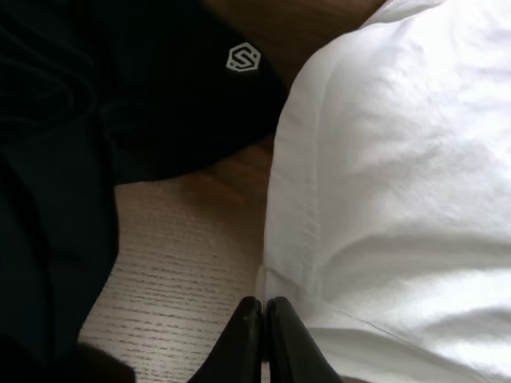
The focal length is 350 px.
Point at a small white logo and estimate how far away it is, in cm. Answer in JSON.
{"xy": [245, 54], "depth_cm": 19.0}
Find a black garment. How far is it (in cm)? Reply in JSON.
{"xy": [84, 95], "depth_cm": 16.4}
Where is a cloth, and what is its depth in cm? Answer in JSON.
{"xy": [434, 261], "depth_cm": 19.9}
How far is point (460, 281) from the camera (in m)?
0.201
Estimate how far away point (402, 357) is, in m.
0.198
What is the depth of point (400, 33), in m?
0.192
